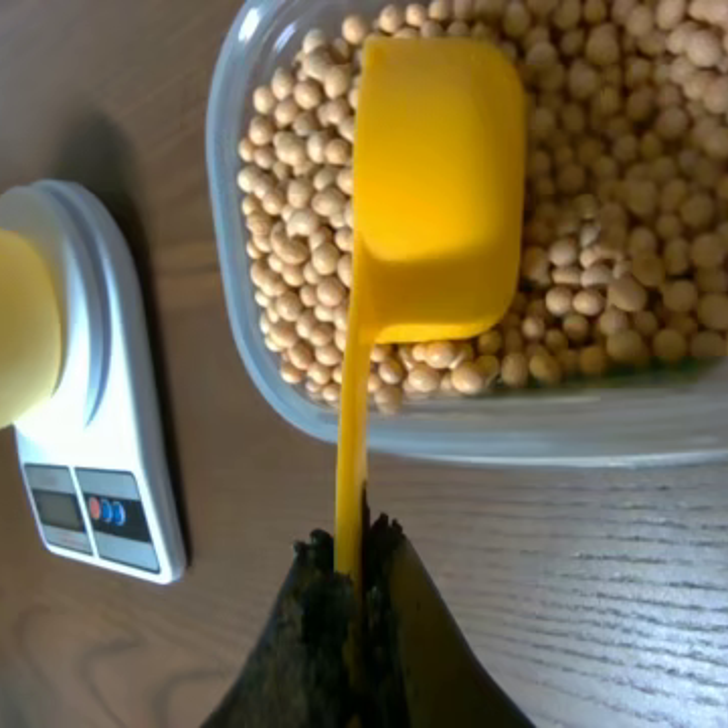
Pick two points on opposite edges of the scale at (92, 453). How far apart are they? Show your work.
Actual span ≈ 21.6 cm
Opposite edges: (46, 180), (112, 568)
Span in the image = √((112 − 46)² + (568 − 180)²) = 394 px
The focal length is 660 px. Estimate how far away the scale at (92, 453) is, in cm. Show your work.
Depth = focal length × actual span / span in the image = 660 × 21.6 / 394 = 36.2 cm
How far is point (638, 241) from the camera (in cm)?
13.0
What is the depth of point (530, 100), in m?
0.137
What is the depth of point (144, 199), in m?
0.335
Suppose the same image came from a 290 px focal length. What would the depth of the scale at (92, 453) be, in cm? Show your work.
Depth = focal length × actual span / span in the image = 290 × 21.6 / 394 = 15.9 cm
